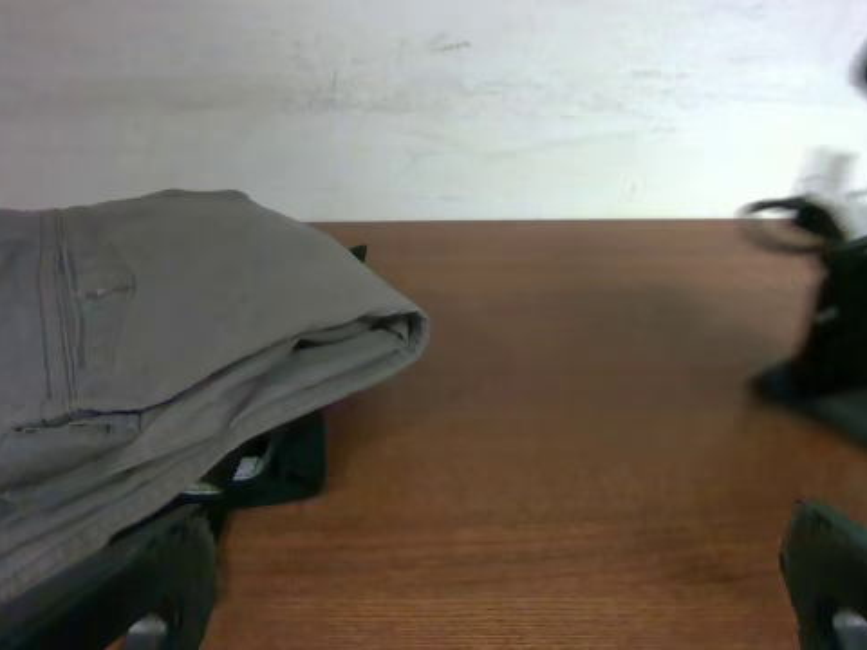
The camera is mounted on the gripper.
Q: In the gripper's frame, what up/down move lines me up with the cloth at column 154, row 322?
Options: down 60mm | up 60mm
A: down 60mm
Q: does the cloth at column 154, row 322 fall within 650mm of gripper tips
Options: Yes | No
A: Yes
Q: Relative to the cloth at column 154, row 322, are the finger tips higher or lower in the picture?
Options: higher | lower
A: lower
